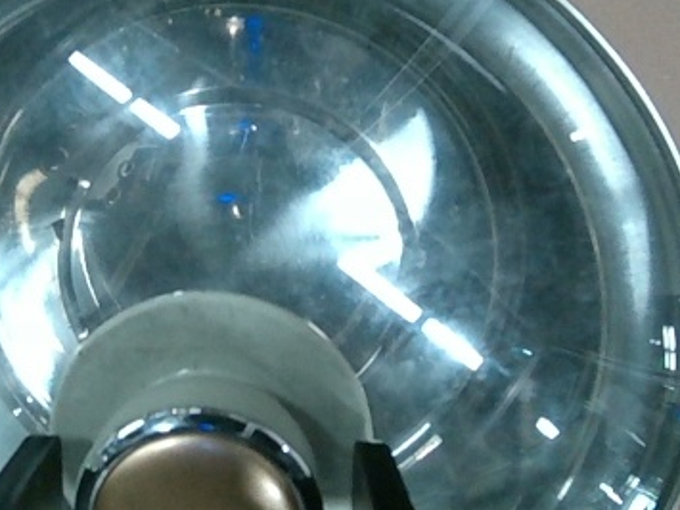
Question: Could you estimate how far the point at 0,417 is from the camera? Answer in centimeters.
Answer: 21.2 cm

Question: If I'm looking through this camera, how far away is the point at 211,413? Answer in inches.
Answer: 5.3 in

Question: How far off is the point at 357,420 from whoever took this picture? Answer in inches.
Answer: 6.4 in

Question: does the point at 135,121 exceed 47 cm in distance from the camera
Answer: No

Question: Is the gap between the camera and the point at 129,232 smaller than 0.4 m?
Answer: Yes

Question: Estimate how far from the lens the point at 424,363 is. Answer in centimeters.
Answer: 22.2 cm

